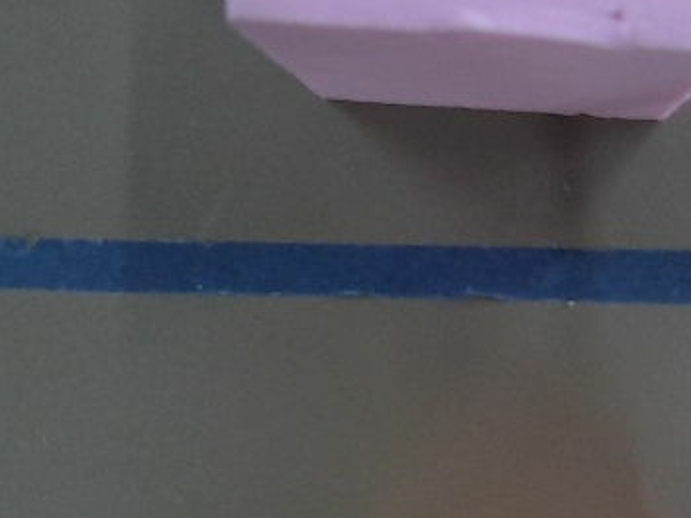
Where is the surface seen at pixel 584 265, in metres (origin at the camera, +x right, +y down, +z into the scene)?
(0.043, 0.001, 0.162)

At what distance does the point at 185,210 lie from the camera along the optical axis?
0.175 m

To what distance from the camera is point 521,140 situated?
164 mm

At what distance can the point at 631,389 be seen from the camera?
0.162 metres

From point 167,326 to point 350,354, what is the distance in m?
0.035

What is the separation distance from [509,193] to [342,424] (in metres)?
0.053

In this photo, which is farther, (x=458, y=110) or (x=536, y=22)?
(x=458, y=110)

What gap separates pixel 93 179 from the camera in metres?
0.178

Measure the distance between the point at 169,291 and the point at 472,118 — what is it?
65mm

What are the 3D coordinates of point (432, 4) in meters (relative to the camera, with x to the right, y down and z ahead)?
(0.010, -0.030, 0.107)

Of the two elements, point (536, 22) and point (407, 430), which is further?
point (407, 430)

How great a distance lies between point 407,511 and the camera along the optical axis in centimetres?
16.9

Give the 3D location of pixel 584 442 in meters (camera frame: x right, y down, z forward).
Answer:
(0.043, 0.034, 0.163)

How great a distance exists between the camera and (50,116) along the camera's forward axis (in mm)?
179

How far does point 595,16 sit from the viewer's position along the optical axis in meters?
0.104

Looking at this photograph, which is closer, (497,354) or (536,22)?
(536,22)

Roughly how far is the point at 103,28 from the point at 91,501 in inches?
3.50

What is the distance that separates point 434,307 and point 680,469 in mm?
54

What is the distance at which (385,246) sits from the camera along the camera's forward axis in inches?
6.63

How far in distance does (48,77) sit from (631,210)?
112mm

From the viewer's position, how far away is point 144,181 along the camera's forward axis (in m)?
0.176
